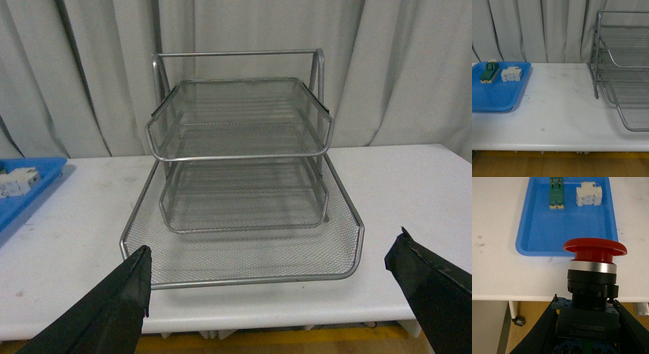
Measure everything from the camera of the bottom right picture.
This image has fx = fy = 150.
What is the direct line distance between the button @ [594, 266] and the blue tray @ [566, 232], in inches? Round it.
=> 14 in.
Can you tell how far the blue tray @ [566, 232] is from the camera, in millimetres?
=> 422 mm.
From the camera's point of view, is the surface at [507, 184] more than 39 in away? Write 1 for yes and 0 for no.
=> 0
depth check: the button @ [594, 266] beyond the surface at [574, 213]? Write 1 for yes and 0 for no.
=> 0
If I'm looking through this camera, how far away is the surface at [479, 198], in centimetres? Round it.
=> 51 cm.
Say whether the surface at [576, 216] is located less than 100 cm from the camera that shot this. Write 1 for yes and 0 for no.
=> 1
